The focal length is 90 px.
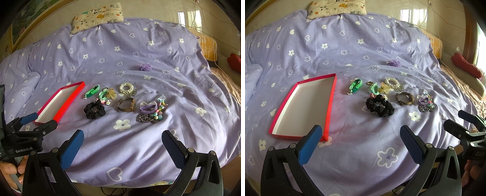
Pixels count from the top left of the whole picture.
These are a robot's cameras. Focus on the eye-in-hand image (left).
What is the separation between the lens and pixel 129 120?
23.8cm

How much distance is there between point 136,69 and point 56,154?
508 millimetres

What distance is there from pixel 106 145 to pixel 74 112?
0.191 metres

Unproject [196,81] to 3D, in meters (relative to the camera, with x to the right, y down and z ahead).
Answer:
(0.434, -0.126, 0.399)

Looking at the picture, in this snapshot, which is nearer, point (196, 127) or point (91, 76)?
point (196, 127)

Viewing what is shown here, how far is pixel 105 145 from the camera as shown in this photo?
0.604 feet

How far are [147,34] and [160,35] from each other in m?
0.093

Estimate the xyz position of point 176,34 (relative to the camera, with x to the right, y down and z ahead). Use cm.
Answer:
(39.8, -49.8, 44.9)

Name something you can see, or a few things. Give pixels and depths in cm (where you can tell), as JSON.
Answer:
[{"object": "brass bangle", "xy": [126, 104]}, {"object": "chain", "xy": [144, 118]}, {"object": "pearl bracelet", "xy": [126, 88]}, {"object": "black scrunchie", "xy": [94, 110], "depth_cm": 27.7}]

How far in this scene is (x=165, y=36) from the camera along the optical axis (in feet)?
1.566

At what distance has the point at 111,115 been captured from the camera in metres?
0.260

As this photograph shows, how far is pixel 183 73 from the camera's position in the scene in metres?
0.470

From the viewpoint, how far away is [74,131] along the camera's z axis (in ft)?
0.704

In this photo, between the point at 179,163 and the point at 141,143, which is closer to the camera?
the point at 179,163

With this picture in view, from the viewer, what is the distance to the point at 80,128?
22.4 cm

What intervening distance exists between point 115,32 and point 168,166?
0.761m

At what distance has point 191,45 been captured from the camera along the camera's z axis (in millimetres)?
449

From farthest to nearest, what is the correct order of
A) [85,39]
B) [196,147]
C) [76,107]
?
1. [85,39]
2. [76,107]
3. [196,147]
